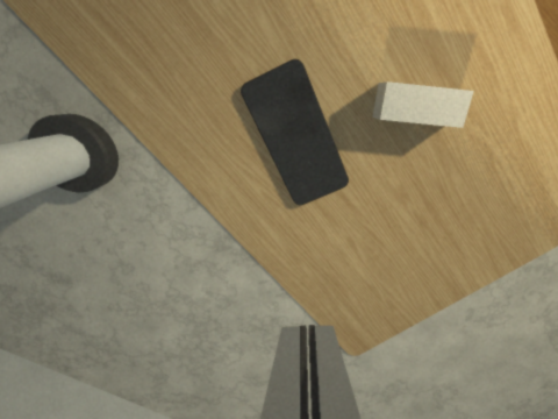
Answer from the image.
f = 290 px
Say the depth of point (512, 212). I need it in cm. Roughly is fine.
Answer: about 36 centimetres
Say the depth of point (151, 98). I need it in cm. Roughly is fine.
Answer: about 34 centimetres
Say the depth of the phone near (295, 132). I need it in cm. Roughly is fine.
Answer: about 33 centimetres
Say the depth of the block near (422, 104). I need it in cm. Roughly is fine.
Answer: about 29 centimetres
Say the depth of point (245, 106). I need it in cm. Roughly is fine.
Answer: about 34 centimetres
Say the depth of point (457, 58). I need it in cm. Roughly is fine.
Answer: about 30 centimetres
